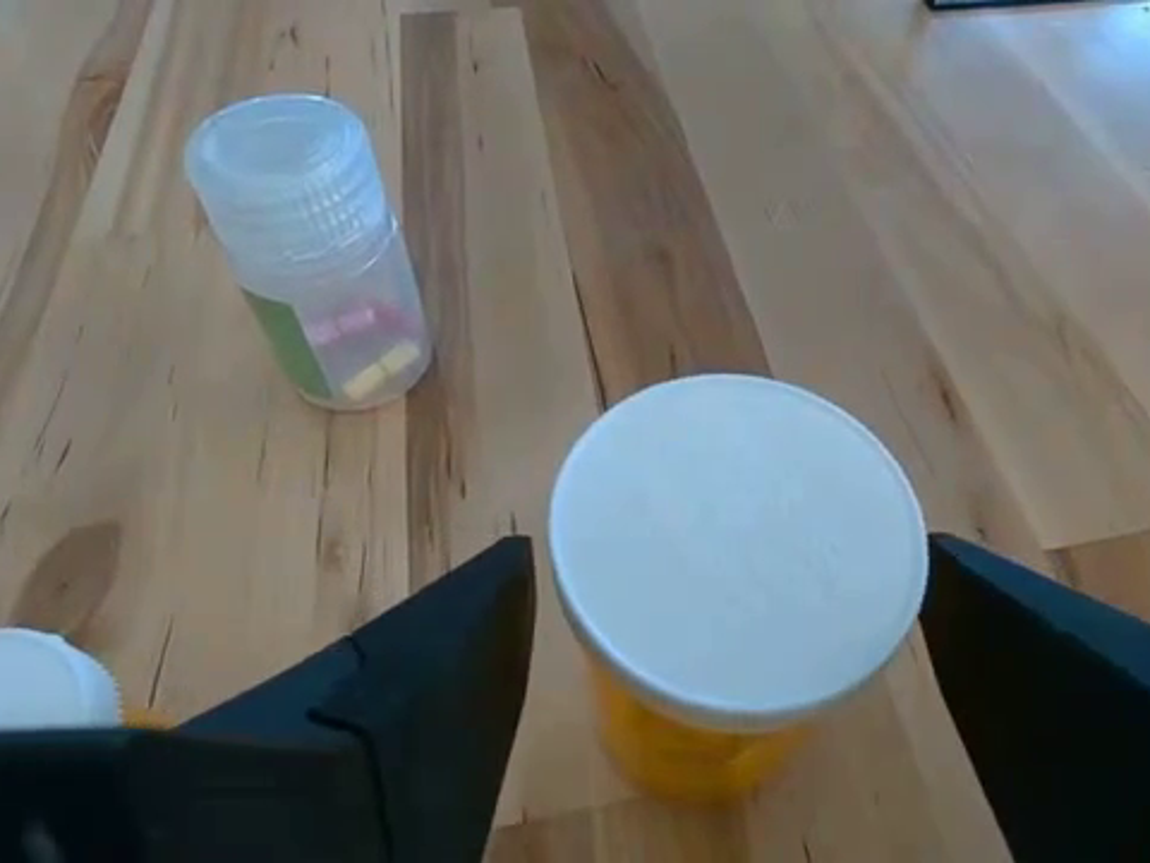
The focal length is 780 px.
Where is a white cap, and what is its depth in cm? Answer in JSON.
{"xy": [736, 528], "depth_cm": 9.1}
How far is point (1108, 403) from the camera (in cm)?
19.1
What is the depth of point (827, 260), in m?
0.218
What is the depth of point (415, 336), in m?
0.179
